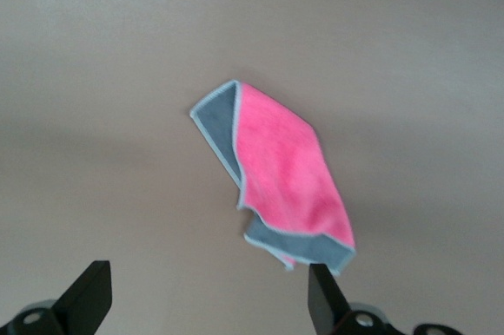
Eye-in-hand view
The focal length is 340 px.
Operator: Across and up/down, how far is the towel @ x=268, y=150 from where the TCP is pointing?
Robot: Right 5.2cm, up 3.1cm
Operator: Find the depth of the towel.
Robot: 38.8cm
